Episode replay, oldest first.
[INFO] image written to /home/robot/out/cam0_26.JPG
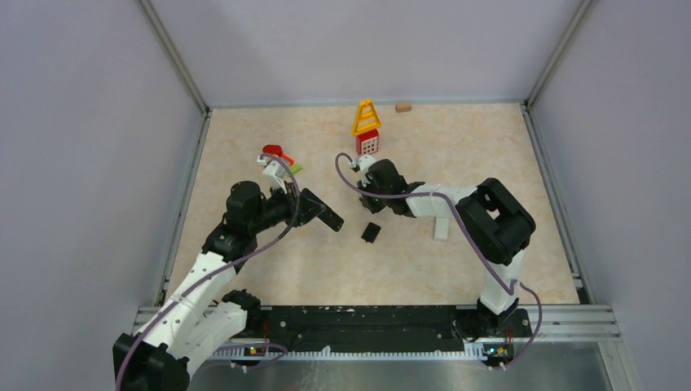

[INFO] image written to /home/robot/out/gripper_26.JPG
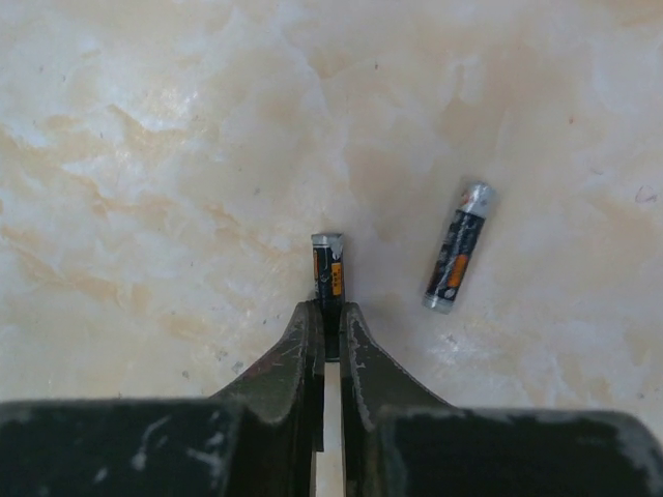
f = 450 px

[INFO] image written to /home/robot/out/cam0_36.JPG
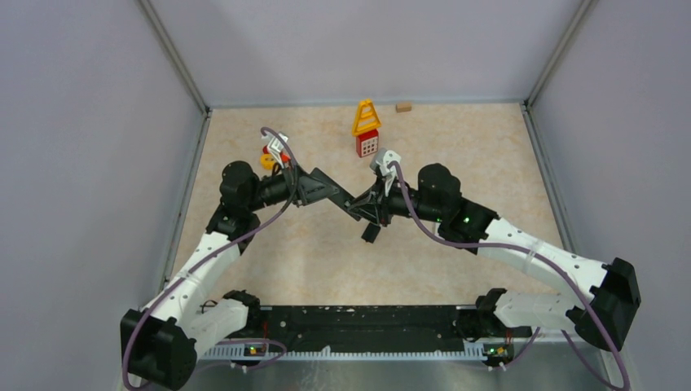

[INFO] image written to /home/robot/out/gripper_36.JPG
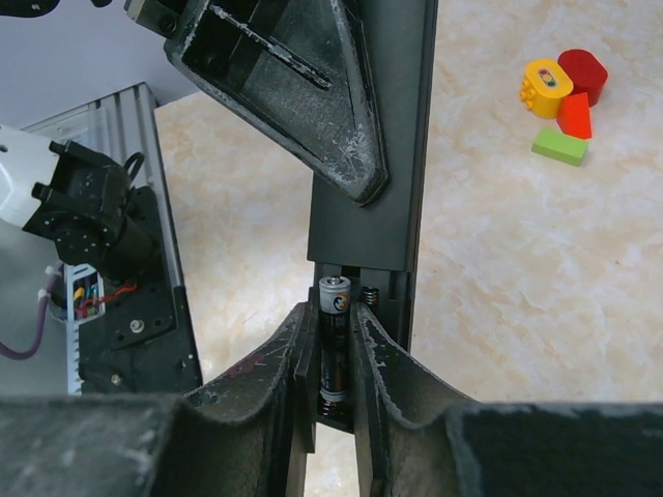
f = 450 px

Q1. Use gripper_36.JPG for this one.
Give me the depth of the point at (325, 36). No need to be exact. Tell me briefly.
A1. 137 mm or so.

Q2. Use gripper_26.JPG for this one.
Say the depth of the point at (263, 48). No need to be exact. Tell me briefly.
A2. Approximately 148 mm.

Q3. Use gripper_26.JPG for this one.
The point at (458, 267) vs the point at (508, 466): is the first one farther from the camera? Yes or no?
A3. yes

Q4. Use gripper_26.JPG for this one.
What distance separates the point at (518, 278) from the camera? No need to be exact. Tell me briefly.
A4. It's about 147 mm away.

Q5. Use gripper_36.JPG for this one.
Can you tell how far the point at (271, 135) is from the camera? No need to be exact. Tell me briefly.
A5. The camera is 144 mm from the point at (271, 135).

